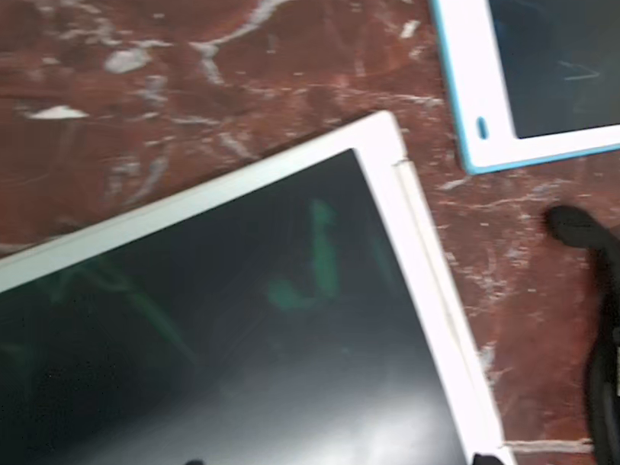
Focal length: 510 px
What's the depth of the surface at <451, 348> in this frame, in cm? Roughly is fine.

~21 centimetres

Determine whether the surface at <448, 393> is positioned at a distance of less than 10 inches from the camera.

Yes

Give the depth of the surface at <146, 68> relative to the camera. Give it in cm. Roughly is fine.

~18 centimetres

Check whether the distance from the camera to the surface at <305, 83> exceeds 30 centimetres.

No

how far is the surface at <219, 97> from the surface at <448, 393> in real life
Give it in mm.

~140 millimetres

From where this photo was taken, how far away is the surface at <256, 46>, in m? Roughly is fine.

~0.19 metres

